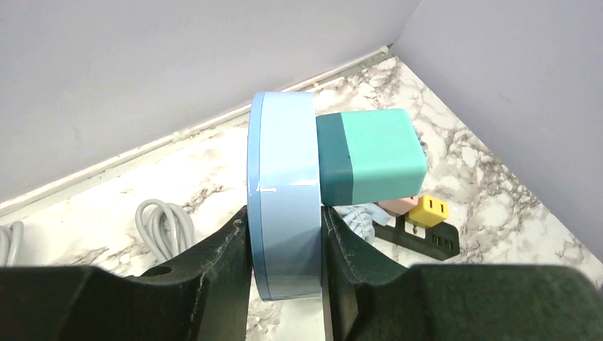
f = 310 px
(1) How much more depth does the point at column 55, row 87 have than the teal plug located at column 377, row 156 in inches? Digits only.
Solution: 5.0
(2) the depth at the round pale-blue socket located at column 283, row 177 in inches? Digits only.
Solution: 4.5
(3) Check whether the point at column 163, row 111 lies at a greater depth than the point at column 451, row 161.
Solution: No.
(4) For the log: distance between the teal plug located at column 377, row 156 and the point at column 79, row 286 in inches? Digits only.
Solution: 4.3
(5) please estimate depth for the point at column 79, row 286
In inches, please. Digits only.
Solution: 1.3
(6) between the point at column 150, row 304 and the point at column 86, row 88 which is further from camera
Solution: point at column 86, row 88
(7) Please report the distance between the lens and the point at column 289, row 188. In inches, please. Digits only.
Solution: 4.5
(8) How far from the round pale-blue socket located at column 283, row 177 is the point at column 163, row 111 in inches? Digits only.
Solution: 12.4
